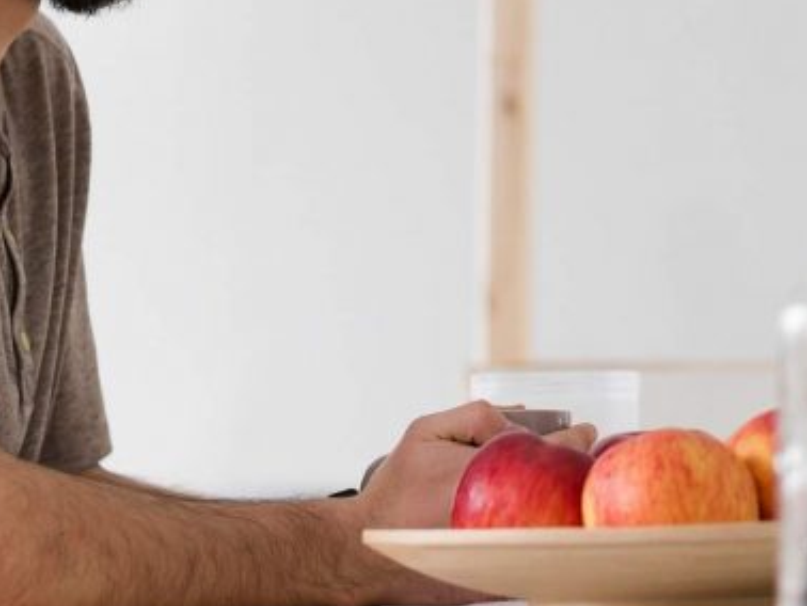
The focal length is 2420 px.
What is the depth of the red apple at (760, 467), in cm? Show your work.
Opposite edges: (760, 410), (760, 519)
Actual size ~ 5.6 cm
Apparent size = 519 - 410 = 109 px
Depth = focal length * actual size / apparent size = 2420 * 5.6 / 109 = 124.3 cm
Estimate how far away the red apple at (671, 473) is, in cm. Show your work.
Opposite edges: (581, 496), (756, 486)
Actual size ~ 8.5 cm
Apparent size = sqrt((756 - 581)**2 + (496 - 486)**2) = 175 px
Depth = focal length * actual size / apparent size = 2420 * 8.5 / 175 = 117.5 cm
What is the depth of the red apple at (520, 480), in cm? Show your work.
Opposite edges: (457, 482), (585, 482)
Actual size ~ 6.4 cm
Apparent size = 585 - 457 = 128 px
Depth = focal length * actual size / apparent size = 2420 * 6.4 / 128 = 121.0 cm
